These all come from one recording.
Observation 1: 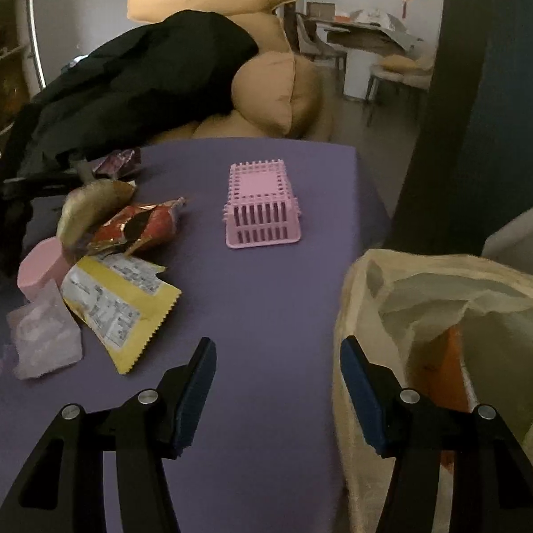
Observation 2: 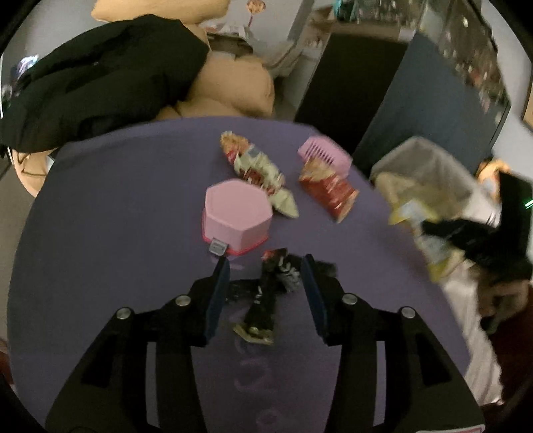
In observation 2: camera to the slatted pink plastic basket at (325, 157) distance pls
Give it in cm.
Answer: Somewhere near 29.7 centimetres.
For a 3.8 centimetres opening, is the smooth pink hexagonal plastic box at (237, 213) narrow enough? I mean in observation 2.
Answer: no
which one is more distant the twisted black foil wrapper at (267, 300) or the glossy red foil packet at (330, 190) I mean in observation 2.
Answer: The glossy red foil packet is further.
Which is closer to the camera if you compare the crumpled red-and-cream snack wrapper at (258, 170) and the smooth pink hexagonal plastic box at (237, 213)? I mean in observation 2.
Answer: Closer: the smooth pink hexagonal plastic box
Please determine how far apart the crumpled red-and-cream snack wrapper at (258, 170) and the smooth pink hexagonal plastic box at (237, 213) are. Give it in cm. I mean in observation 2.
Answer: Roughly 8.6 centimetres.
